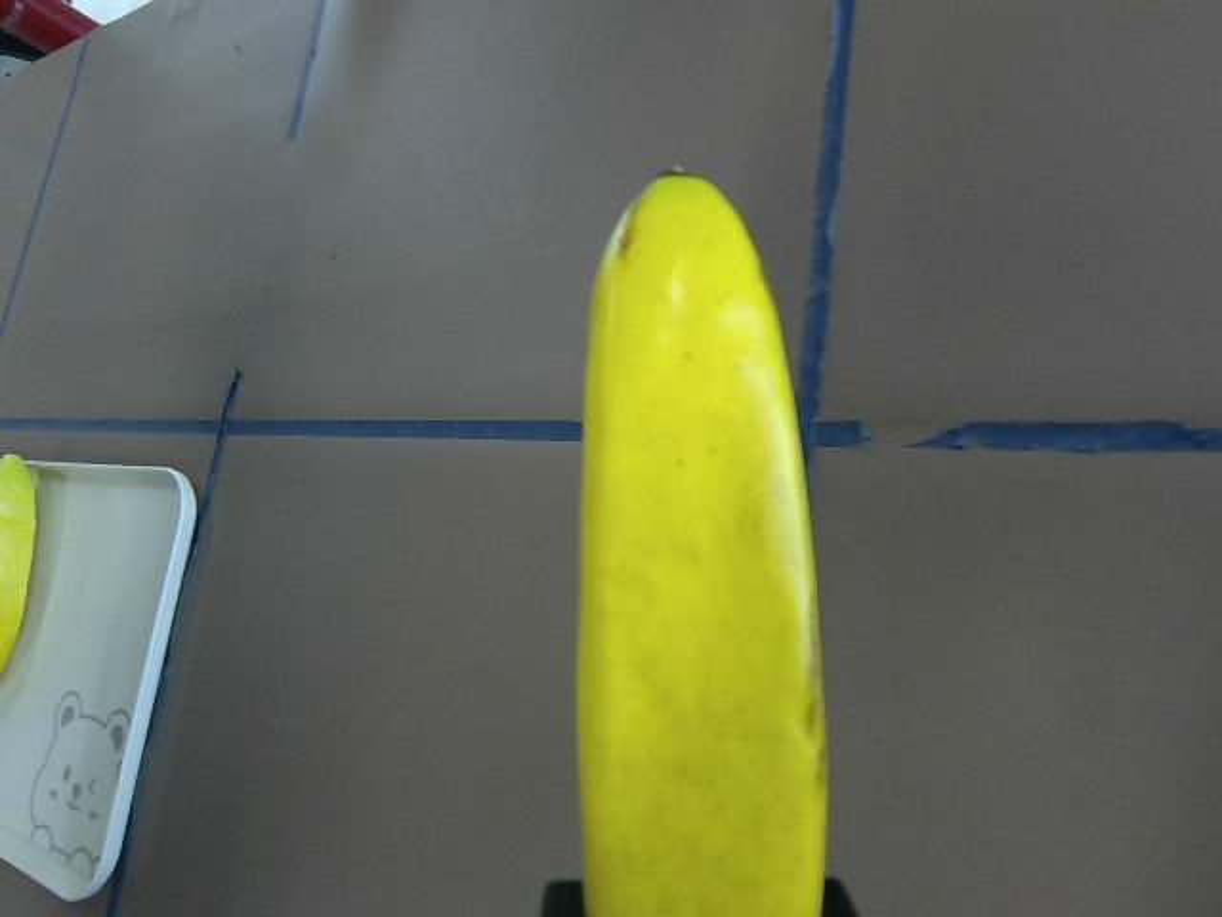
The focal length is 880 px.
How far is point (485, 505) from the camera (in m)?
0.434
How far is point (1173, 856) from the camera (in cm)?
25.4
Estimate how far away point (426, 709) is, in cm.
42.4
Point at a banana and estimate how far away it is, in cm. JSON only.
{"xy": [701, 736], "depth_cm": 10.8}
